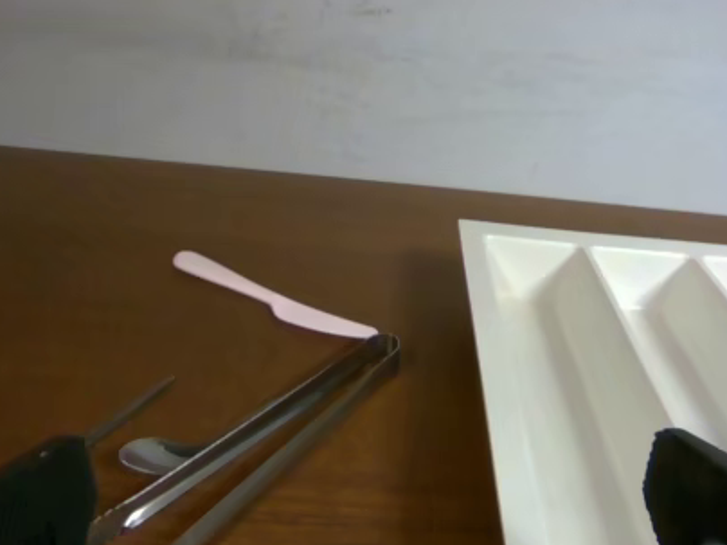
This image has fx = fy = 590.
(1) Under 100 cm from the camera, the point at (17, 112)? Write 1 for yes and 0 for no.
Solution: 1
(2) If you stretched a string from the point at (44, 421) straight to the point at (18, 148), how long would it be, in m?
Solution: About 0.441 m.
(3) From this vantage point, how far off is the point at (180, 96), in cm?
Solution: 60.3 cm, roughly.
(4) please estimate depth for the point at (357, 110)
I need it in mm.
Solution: Somewhere near 595 mm.
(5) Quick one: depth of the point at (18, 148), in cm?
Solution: Roughly 63.8 cm from the viewpoint.
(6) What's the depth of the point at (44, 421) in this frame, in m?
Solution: Estimated at 0.313 m.
